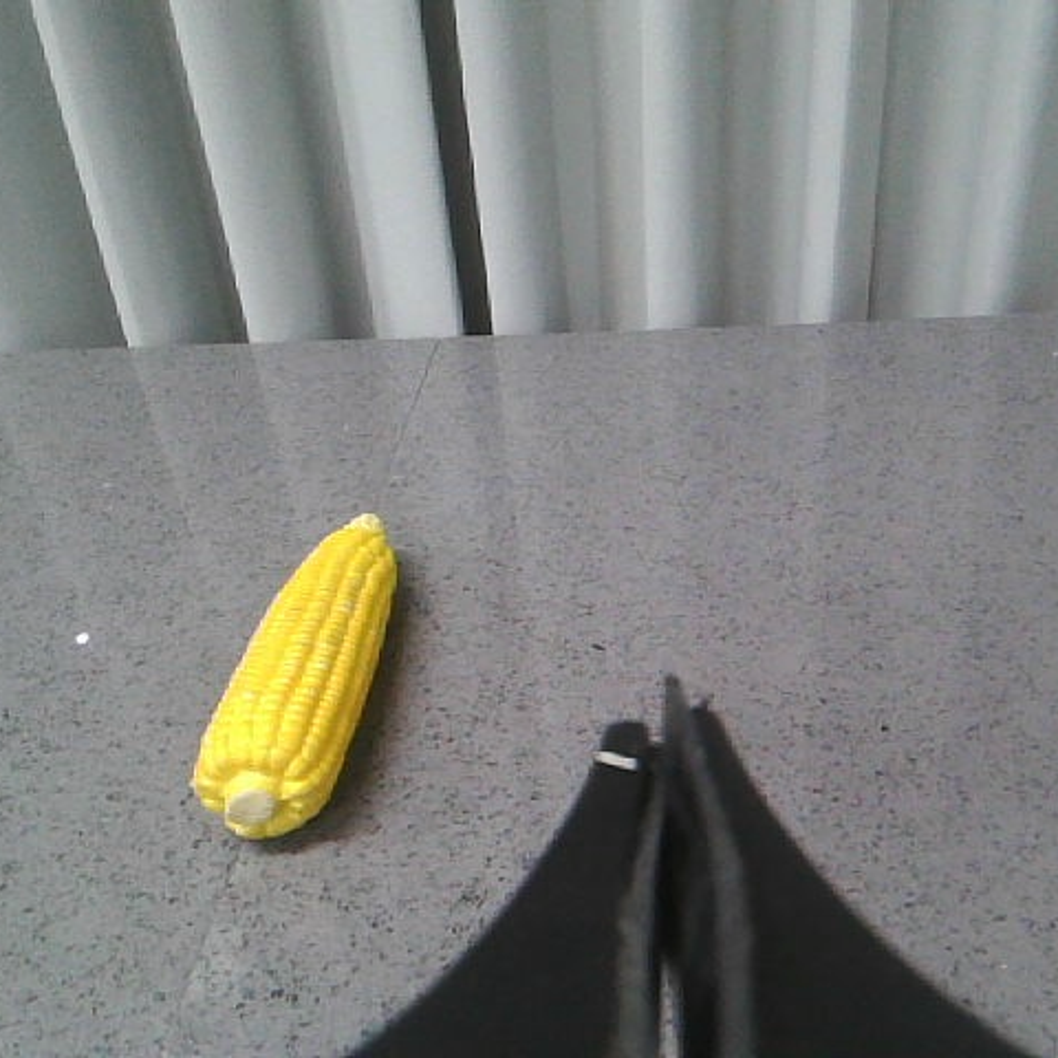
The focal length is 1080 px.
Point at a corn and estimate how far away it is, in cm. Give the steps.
Position in the image: (281, 732)
Endpoints: (250, 646), (362, 702)
Span in pixels = √((362 − 250)² + (702 − 646)²) = 125 px
Real span ≈ 4.6 cm
Distance from the camera = focal length × real span / span in pixels = 1080 × 4.6 / 125 = 39.7 cm
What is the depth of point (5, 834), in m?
0.389
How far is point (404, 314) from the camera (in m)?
0.773
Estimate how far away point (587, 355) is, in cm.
73.9
